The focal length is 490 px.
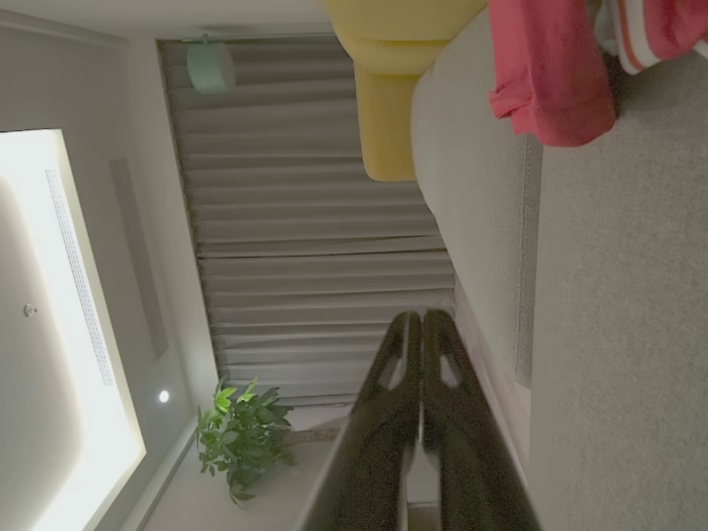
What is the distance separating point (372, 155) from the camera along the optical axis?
3.021 metres

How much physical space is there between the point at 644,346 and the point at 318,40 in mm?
3650

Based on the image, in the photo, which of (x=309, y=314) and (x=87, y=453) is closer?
(x=87, y=453)

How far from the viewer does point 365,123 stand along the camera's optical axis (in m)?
2.884

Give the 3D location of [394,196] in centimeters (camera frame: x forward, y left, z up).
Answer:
(375.0, -31.2, 52.5)

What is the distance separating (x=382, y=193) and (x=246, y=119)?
1096mm

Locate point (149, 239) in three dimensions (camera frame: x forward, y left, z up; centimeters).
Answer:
(388.3, 150.7, 19.2)

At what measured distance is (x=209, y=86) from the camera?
123.82 inches

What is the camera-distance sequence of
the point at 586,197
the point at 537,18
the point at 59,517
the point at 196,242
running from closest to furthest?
the point at 537,18, the point at 586,197, the point at 59,517, the point at 196,242

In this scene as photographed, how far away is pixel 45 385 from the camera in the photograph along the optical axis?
9.275 ft

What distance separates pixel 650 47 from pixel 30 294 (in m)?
3.186

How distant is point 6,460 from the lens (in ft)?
8.273

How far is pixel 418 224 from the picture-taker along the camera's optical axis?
3.796 metres

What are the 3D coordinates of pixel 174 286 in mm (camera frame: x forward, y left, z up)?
(4038, 1388, -172)

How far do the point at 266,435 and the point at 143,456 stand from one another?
839 mm

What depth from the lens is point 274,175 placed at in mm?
3775

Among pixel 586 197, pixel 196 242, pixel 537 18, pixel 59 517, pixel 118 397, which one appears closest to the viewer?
pixel 537 18

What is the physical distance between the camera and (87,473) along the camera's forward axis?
120.14 inches

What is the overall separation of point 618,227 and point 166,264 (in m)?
4.063

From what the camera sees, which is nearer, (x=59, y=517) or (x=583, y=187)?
(x=583, y=187)

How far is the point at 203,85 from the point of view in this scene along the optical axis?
313.9 cm

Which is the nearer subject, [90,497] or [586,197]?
[586,197]

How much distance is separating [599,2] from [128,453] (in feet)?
12.613
